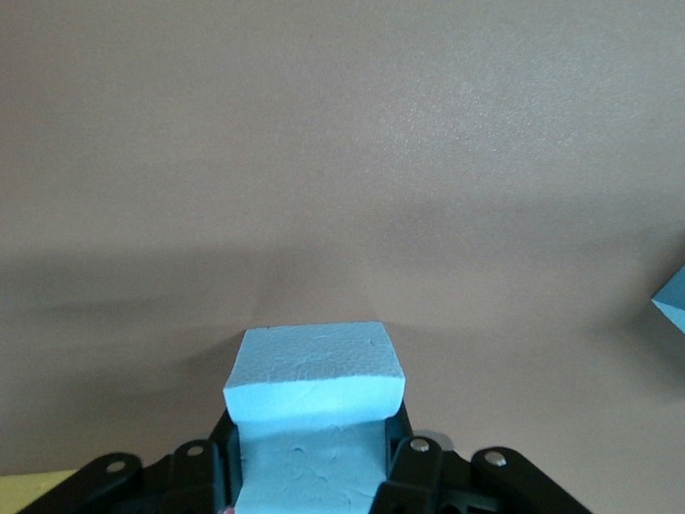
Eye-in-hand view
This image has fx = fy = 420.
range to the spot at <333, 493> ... 12.9 cm
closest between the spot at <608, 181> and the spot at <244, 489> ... The spot at <244, 489>
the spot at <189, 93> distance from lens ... 16.9 cm
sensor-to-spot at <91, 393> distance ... 18.5 cm
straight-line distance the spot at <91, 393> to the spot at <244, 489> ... 10.1 cm
